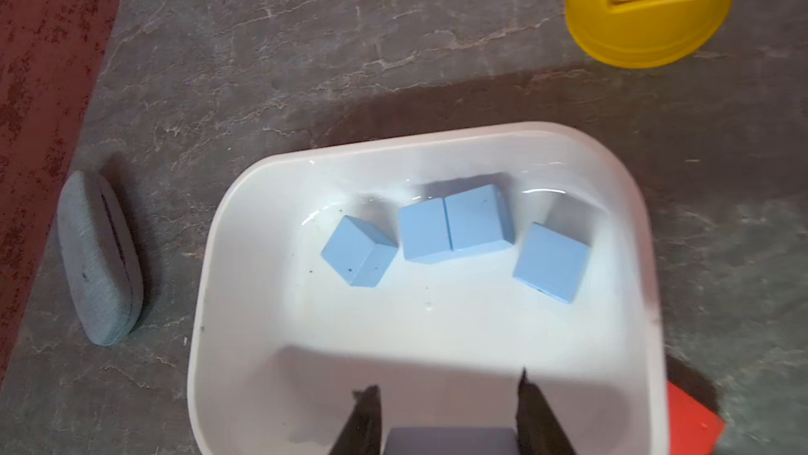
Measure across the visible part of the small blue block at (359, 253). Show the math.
Real span ≈ 3.9 cm
Opposite edges: (331, 236), (385, 269)
Span in the image = sqrt((385 - 331)^2 + (269 - 236)^2) = 63 px
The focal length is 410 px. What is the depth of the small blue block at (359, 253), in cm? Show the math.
Distance = focal length * real span / span in the image = 410 * 3.9 / 63 = 25.4 cm
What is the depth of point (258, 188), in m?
0.26
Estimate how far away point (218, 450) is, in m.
0.22
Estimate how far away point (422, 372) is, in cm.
24.6
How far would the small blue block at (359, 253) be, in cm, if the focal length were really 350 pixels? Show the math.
Distance = focal length * real span / span in the image = 350 * 3.9 / 63 = 21.7 cm
